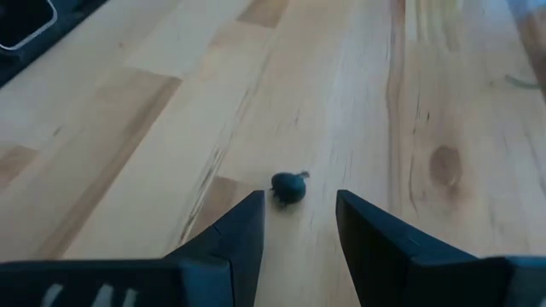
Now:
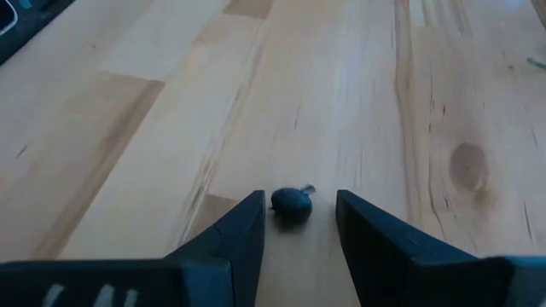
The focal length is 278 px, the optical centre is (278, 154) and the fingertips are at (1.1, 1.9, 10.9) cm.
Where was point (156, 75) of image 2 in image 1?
[175, 73]
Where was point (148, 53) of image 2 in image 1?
[168, 53]
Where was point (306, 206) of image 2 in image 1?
[301, 188]
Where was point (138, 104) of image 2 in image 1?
[157, 98]
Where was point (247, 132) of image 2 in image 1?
[253, 127]
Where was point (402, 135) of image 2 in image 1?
[389, 136]
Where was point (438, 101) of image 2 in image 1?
[424, 109]
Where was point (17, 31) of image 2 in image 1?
[55, 28]
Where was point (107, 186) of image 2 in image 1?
[121, 176]
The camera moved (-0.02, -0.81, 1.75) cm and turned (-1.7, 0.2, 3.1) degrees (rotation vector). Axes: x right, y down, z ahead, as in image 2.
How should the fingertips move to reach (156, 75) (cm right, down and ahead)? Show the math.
In image 1: (175, 73)
Lens distortion: small
Without the rotation = (175, 73) rotated by (1.7, -0.2, -3.1) degrees = (168, 70)
Shift in x = 168 - 156 = 12 px
Pixels from centre = 168 - 278 = -110 px
Depth = (focal length * move right - pixels from centre * move ahead) / shift = (278 * (-0.02) - (-110) * 1.75) / 12 = (-5.56 - (-192.5)) / 12 = 186.94 / 12 = 15.6 cm
Right of the camera = (x - centre x) * depth / focal length = (156 - 278) * 15.6 / 278 = -6.8 cm
Down from the camera = (y - centre y) * depth / focal length = (75 - 154) * 15.6 / 278 = -4.4 cm
From the fingertips = (right, down, depth) - fingertips = (-6.8, -4.4, 15.6) - (1.1, 1.9, 10.9) = (-7.9, -6.3, 4.7) cm
If I closed now, would that point be between the fingertips? no
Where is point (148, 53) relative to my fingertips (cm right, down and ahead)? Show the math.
In image 1: (168, 53)
Lens distortion: small
Without the rotation = (168, 53) rotated by (1.7, -0.2, -3.1) degrees = (160, 50)
Shift in x = 160 - 148 = 12 px
Pixels from centre = 160 - 278 = -118 px
Depth = (focal length * move right - pixels from centre * move ahead) / shift = (278 * (-0.02) - (-118) * 1.75) / 12 = (-5.56 - (-206.5)) / 12 = 200.94 / 12 = 16.7 cm
Right of the camera ~ -7.9 cm
Down from the camera ~ -6.2 cm
From the fingertips = (right, down, depth) - fingertips = (-7.9, -6.2, 16.7) - (1.1, 1.9, 10.9) = (-9.0, -8.1, 5.8) cm
If I closed now, would that point be between the fingertips? no
